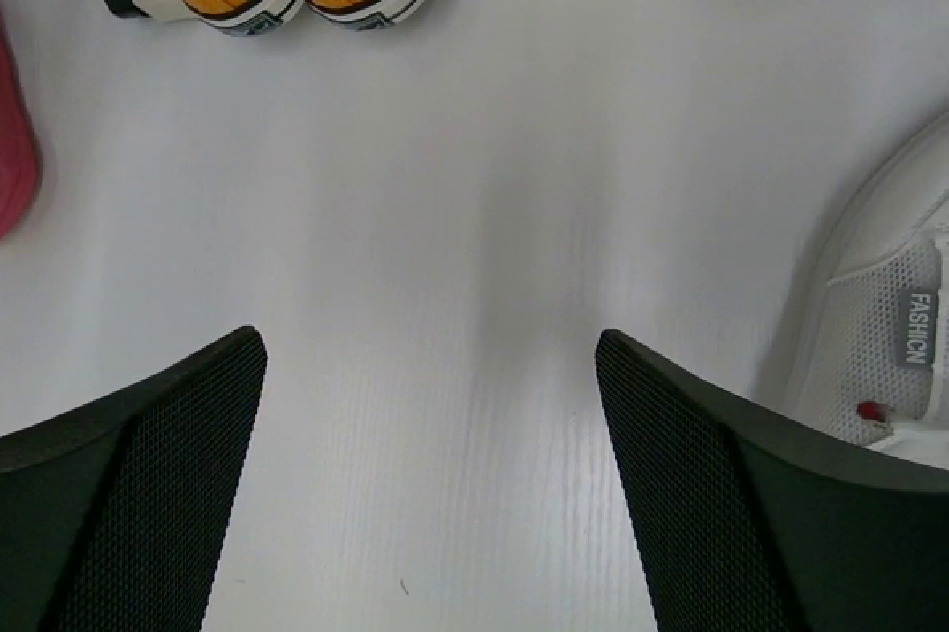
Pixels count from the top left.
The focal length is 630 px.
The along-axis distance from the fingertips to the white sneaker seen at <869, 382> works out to 2.1 cm.
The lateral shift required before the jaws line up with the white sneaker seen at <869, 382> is 14.6 cm right.
